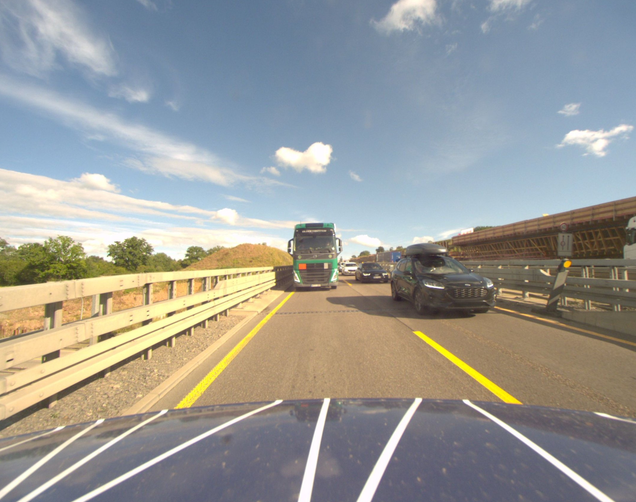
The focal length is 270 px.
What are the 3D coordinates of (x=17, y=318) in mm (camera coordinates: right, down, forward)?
(-2573, 588, 2392)

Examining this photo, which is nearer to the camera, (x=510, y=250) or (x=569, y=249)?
(x=569, y=249)

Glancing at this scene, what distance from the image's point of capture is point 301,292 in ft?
48.9

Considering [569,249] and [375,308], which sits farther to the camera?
[569,249]

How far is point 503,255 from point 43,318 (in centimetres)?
4400

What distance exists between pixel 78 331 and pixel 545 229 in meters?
54.9

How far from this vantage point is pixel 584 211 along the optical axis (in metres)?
22.6

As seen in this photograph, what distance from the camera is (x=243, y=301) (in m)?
8.55

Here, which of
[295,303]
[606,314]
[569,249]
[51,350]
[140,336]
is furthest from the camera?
[569,249]

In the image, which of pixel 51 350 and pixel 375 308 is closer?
pixel 51 350

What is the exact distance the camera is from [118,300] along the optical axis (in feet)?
11.7

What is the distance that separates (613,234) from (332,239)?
91.8 feet

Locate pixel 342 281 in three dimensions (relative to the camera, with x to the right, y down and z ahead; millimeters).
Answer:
(2004, 2494, 21706)

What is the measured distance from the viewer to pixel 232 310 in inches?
288

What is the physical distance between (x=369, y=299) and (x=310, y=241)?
5553 mm

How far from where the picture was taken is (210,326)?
22.1 ft

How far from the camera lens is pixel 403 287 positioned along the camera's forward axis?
27.5 ft

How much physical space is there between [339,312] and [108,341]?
6.33 meters

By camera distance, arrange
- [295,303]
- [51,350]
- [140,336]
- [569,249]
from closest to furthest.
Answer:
[51,350]
[140,336]
[295,303]
[569,249]

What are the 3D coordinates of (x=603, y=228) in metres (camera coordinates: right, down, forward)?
(24.67, -1.94, 22.57)

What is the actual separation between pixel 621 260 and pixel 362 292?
79.5 ft

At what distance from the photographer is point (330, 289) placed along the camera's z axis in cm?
1603

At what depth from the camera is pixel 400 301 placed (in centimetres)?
1026
